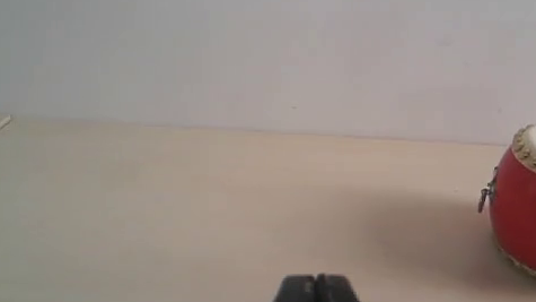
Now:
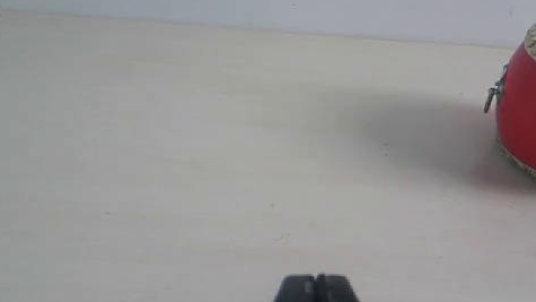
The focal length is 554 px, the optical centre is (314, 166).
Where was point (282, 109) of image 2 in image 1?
[283, 209]
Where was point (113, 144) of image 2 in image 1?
[119, 248]
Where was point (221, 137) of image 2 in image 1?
[224, 239]
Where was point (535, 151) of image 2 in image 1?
[530, 250]
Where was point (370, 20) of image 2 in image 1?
[367, 122]
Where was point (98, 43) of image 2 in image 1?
[108, 148]
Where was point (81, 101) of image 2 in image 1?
[90, 205]
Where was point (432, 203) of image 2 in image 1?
out of view
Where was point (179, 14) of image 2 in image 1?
[186, 118]
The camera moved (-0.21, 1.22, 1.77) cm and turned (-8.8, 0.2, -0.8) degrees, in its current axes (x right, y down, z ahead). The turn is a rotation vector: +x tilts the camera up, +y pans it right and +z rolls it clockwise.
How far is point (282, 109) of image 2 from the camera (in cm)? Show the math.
In image 1: (283, 209)
Lens distortion: small
Without the rotation = (283, 209) rotated by (8.8, -0.2, 0.8) degrees = (281, 123)
Shift in y = 123 − 109 = 14 px
Pixels from centre = 123 − 166 = -43 px
Depth = (focal length × move down − pixels from centre × move ahead) ÷ shift = (554 × 1.22 − (-43) × 1.77) ÷ 14 = (675.88 − (-76.11)) ÷ 14 = 751.99 ÷ 14 = 53.7 cm
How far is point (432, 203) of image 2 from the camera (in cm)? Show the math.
In image 1: out of view, so can't triangulate
Depth ≈ 42.8 cm
